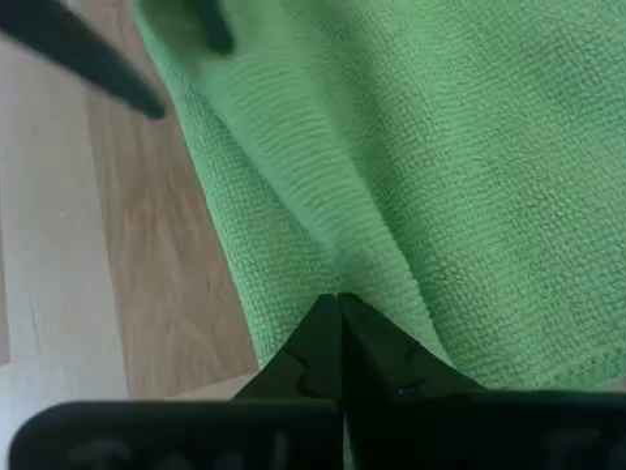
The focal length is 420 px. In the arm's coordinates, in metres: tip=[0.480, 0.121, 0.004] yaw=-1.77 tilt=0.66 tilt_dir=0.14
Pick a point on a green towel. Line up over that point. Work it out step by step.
Green towel: at (447, 145)
Spot straight below the gripper: (337, 312)
Gap right in the image ≈ 0.033 m
Gap up in the image ≈ 0.047 m
Image right, in the arm's axes = (cos(yaw), sin(yaw)) = (cos(-1.77), sin(-1.77)) = (-0.198, -0.980)
Image up, in the arm's axes = (-sin(yaw), cos(yaw)) = (0.980, -0.198)
Move = gap right × image right + gap up × image up = 0.033 × (-0.198, -0.980) + 0.047 × (0.980, -0.198) = (0.040, -0.042) m
Target = tip + move = (0.480, 0.121) + (0.040, -0.042) = (0.520, 0.079) m
Length of the move = √(0.040² + (-0.042)²) = 0.058 m
Lined up before moving (within 0.02 m)? 0.058 ≥ 0.02, so no
